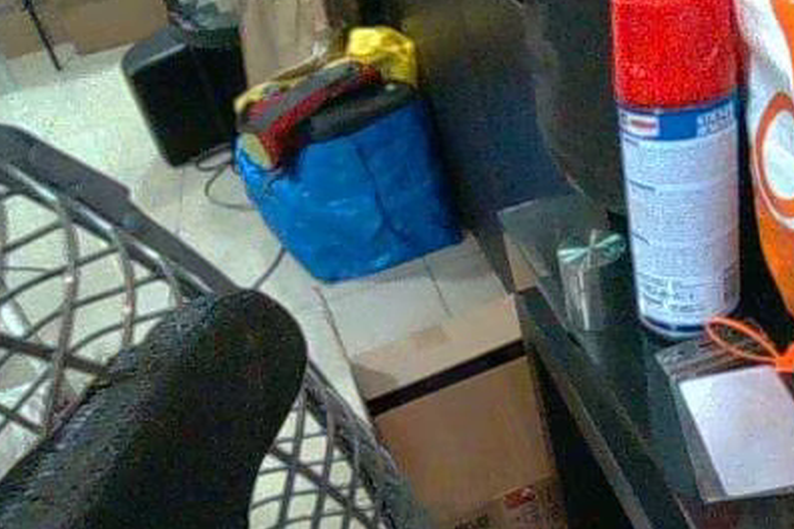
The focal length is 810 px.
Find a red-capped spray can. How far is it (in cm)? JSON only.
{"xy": [682, 157], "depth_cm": 38.2}
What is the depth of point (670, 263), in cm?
42.0
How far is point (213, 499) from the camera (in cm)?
7.9
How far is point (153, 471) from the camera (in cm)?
6.9
